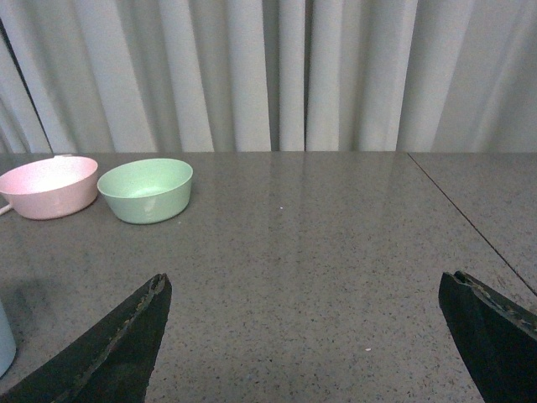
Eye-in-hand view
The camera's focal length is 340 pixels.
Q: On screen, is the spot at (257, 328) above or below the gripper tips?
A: below
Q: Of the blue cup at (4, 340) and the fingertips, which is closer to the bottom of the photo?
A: the blue cup at (4, 340)
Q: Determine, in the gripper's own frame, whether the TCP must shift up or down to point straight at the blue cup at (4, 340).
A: down
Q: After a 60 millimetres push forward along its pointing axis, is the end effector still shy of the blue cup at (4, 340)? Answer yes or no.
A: yes
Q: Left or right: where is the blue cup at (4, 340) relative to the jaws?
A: left
